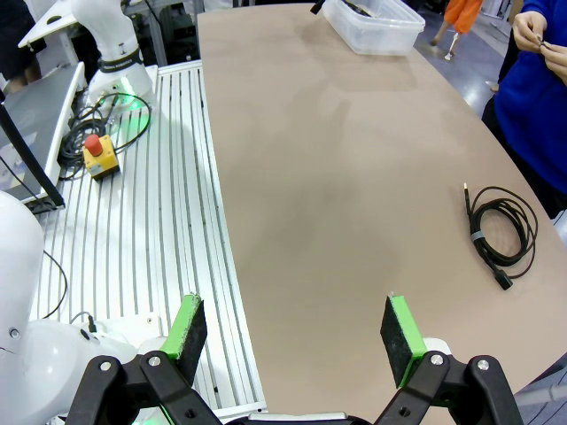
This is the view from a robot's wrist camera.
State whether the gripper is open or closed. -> It is open.
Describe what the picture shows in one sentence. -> A gripper with black and green fingers is held over a brown tabletop with a coiled black cable and a clear plastic bin on it, beside a ribbed metal surface holding white robot arms and a yellow box with a red button, while people stand nearby.
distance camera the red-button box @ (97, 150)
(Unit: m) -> 0.632
